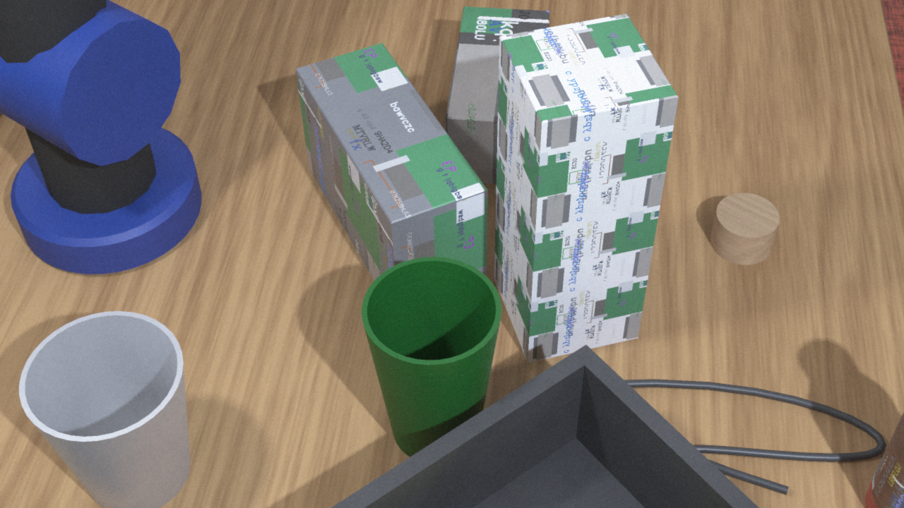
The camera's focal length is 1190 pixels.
- Estimate the distance from the camera to the cylinder at pixel 744,228. Reply in plain English.
- Measured from the camera, the cylinder at pixel 744,228 is 0.79m away.
- Which one is closer to the lens, the box at pixel 389,164 or the spot at pixel 229,176, in this image? Reply in plain English.
- Weighing the box at pixel 389,164 against the spot at pixel 229,176 for camera distance, the nearer is the box at pixel 389,164.
- In the actual world, the cylinder at pixel 744,228 is how far from the cup at pixel 430,329? Reply in plain English.
- As the crow flies, the cylinder at pixel 744,228 to the cup at pixel 430,329 is 0.24m.
- depth from camera for the cup at pixel 430,329
Reply in plain English.
- From the lens, the cup at pixel 430,329 is about 0.69m away.
- In terms of distance from the camera, does the spot at pixel 363,348 exceed the spot at pixel 297,10? Yes or no?
- no
- What distance separates the spot at pixel 32,341 from the camera? Reply in plain English.
- From where the picture was taken, the spot at pixel 32,341 is about 0.77m away.
